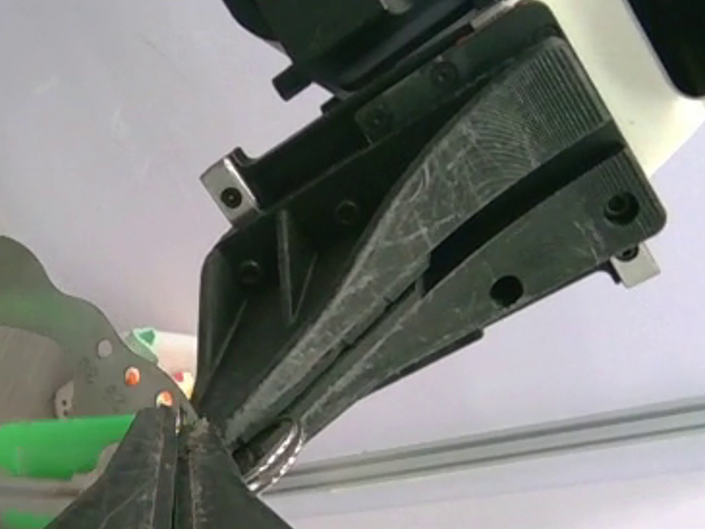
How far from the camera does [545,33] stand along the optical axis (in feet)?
0.672

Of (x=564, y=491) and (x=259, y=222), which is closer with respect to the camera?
(x=259, y=222)

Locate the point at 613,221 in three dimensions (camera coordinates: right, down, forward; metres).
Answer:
(0.058, -0.009, 0.208)

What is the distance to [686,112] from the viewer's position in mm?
225

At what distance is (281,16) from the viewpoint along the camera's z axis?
294mm

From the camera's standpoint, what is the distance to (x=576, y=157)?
209 mm

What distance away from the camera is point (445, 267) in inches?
7.72

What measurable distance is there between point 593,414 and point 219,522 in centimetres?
96.1

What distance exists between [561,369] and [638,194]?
77.8 cm

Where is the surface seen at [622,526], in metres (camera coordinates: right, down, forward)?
(0.279, 0.278, 0.926)

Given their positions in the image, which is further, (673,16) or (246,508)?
(673,16)

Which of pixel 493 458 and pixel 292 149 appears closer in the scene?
pixel 292 149

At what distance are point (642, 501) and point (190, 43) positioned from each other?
664 mm

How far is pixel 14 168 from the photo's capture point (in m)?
0.817

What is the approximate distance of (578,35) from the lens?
0.708 ft

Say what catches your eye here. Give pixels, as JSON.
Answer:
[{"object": "green key", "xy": [53, 445]}]

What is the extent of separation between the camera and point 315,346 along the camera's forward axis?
17.3 cm

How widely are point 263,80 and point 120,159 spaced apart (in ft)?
0.551
